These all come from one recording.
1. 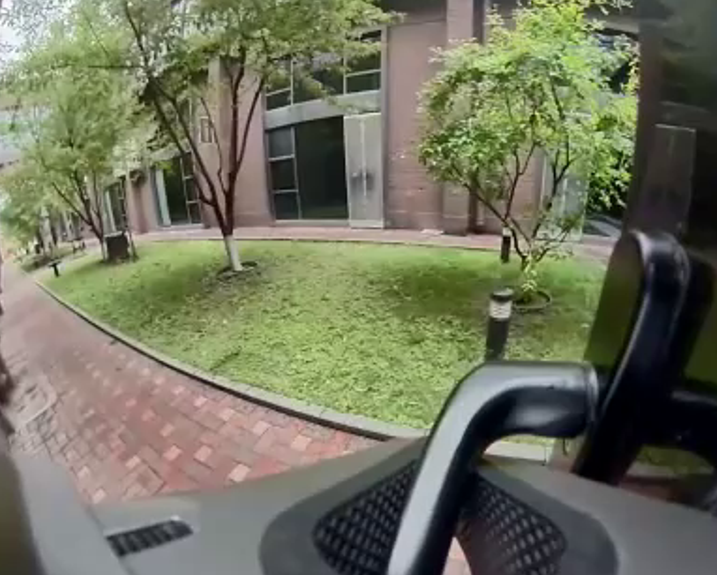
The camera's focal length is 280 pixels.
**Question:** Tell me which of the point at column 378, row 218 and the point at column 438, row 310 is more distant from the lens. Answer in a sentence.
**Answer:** The point at column 378, row 218 is further away.

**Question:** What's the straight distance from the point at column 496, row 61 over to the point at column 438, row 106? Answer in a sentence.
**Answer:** That's roughly 2.1 ft.

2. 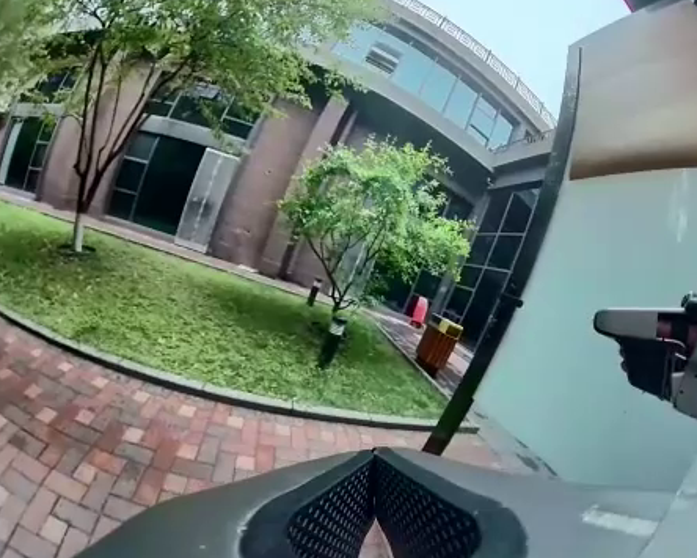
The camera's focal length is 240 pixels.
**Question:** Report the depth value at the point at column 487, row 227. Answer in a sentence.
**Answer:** It's 20.8 ft away.

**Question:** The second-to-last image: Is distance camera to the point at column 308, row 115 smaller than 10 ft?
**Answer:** no

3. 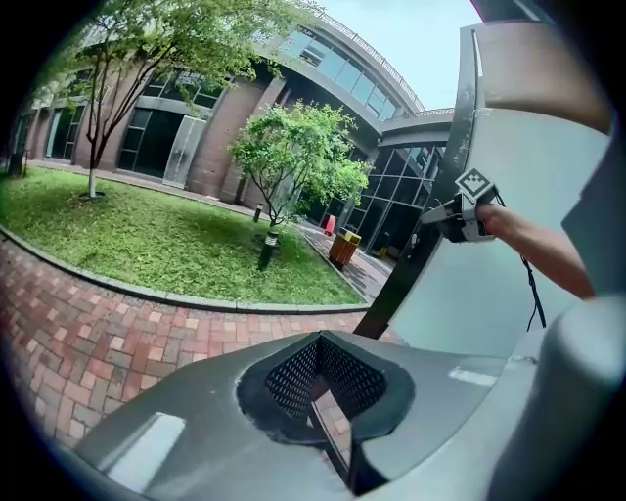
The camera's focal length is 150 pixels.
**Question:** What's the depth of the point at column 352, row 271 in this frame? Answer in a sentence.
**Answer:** It's roughly 10.6 ft from the lens.

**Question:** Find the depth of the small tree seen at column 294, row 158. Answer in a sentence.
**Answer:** That's 6.1 ft.

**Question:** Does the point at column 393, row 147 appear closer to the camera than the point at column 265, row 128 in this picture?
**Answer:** no

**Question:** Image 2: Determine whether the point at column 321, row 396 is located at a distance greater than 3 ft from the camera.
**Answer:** yes

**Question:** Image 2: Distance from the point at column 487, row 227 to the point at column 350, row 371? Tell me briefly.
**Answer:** Looks like 20.5 ft.

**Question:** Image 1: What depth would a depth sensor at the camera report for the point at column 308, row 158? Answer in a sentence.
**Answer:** Its depth is about 22.7 ft.

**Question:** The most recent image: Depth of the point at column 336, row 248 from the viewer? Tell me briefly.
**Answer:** Depth: 10.4 ft.

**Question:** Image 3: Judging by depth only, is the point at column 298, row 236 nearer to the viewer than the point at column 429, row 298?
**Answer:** no

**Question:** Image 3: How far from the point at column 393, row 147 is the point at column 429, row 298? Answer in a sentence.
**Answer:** My estimate is 23.7 ft.

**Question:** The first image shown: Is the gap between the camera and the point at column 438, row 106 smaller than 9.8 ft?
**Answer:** yes

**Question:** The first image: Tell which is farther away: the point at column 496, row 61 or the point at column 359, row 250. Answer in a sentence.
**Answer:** The point at column 359, row 250, it's more distant.

